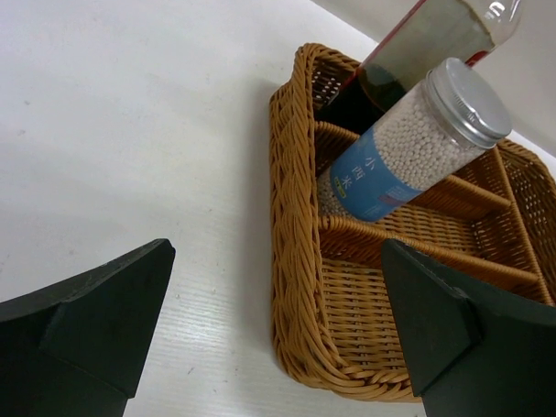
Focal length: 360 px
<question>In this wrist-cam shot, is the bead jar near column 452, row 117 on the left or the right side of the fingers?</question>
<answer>right</answer>
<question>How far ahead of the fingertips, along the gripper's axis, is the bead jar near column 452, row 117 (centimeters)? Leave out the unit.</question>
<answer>8.0</answer>
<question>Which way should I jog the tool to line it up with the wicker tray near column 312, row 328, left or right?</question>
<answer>right</answer>
